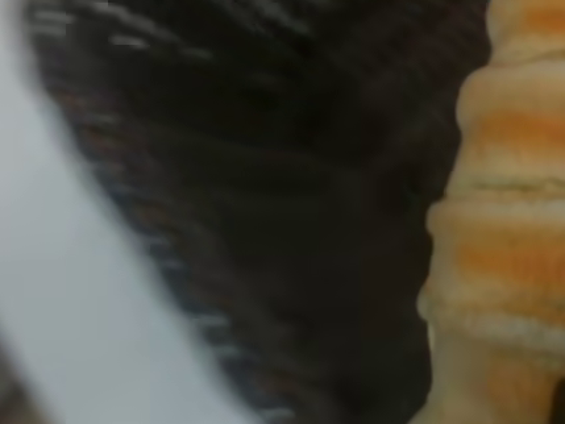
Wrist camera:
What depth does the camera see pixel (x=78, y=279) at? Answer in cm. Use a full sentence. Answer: Pixel (x=78, y=279) has a depth from the camera of 29.4 centimeters.
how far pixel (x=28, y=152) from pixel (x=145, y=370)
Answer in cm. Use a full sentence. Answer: As the crow flies, pixel (x=28, y=152) to pixel (x=145, y=370) is 10.0 centimeters.
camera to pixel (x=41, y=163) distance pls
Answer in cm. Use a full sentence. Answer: Pixel (x=41, y=163) sits 31.2 centimeters from the camera.
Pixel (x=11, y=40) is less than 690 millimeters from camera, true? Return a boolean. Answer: true
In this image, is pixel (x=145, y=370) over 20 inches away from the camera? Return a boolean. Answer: false
